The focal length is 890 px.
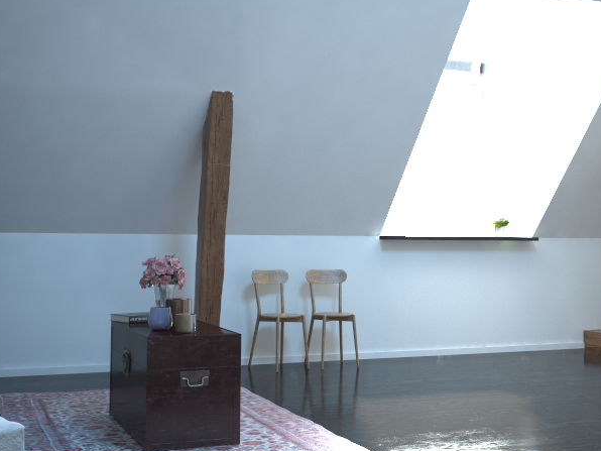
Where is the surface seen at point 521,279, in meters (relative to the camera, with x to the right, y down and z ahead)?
(1.86, 0.46, 7.51)

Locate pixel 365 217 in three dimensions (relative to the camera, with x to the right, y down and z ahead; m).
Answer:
(0.50, -0.06, 6.85)

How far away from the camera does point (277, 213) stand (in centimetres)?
658

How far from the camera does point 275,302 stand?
6.71 metres

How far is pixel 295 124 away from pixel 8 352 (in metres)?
2.44

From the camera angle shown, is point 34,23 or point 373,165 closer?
point 34,23

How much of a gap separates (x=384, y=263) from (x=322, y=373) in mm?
1230

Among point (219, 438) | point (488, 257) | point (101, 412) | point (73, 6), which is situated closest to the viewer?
point (219, 438)

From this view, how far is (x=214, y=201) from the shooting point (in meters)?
5.85

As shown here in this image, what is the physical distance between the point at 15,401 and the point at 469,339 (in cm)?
373

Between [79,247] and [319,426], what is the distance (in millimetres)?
2549

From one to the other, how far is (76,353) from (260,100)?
84.1 inches

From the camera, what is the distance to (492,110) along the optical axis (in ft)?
43.8

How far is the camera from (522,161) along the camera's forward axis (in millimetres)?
7677

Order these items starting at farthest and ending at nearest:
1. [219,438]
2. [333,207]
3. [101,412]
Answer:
[333,207] → [101,412] → [219,438]

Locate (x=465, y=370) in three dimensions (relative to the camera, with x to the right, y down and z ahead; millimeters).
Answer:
(1168, 1026, 6347)

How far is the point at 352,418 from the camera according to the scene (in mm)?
4642

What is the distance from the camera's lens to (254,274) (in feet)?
21.3

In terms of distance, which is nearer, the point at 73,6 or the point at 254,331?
the point at 73,6

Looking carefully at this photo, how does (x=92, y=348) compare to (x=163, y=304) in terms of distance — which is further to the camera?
(x=92, y=348)

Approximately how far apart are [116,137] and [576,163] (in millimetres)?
3658

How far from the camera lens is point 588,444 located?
4.05 m

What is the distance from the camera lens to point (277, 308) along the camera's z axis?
6.71 metres
